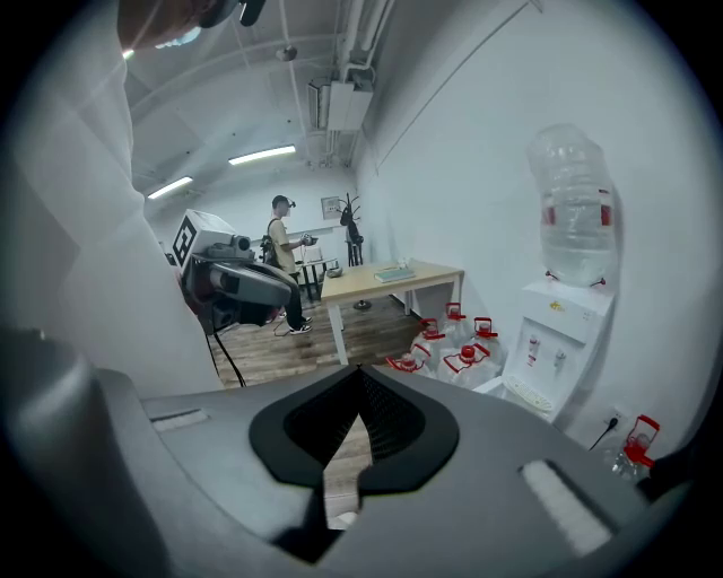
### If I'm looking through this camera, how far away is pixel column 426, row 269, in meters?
About 1.320 m.

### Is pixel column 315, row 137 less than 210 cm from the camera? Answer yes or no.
No.

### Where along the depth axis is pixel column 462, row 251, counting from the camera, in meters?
About 1.109 m.

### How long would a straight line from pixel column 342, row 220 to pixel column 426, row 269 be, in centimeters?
About 165.2 cm.

